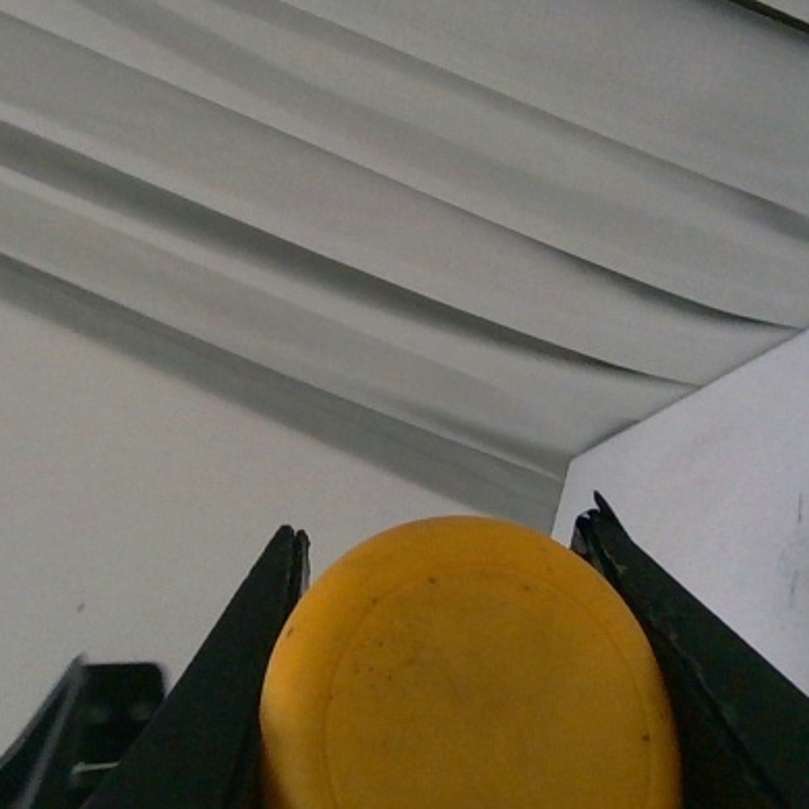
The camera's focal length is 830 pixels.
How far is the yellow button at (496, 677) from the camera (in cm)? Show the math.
True span ≈ 3.5 cm
Edges: (265, 677), (661, 677)
Span in pixels = 661 − 265 = 396 px
Distance = focal length × true span / span in pixels = 830 × 3.5 / 396 = 7.3 cm
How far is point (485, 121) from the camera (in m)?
0.46
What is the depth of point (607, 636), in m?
0.07
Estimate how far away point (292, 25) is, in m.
0.44
